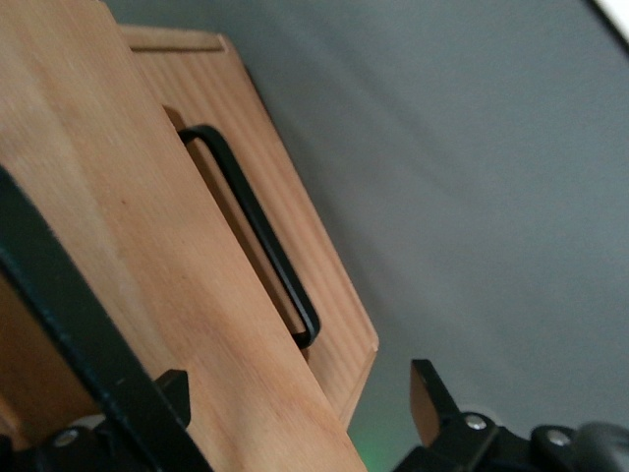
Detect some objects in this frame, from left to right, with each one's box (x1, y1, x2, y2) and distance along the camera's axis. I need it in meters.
1. wooden cabinet: [0, 0, 375, 471], 0.138 m
2. wooden cabinet: [123, 26, 377, 425], 0.284 m

